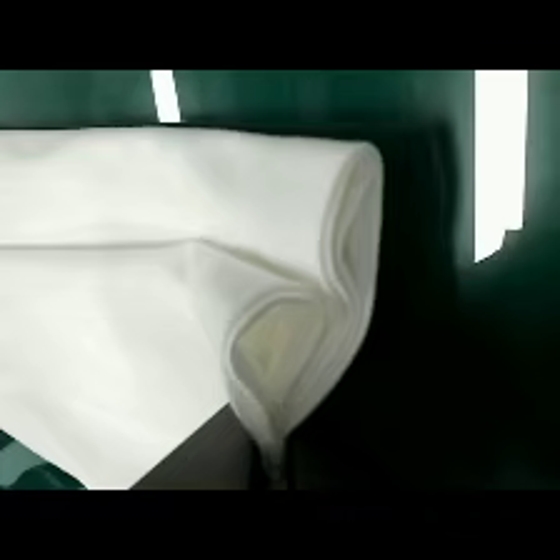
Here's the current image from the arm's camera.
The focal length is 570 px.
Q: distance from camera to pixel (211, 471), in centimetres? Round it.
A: Maybe 11 cm.
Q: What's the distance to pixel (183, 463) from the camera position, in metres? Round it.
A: Estimated at 0.11 m.
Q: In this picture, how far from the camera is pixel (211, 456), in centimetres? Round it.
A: About 12 cm.
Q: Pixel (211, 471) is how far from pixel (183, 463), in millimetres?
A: Approximately 6 mm.
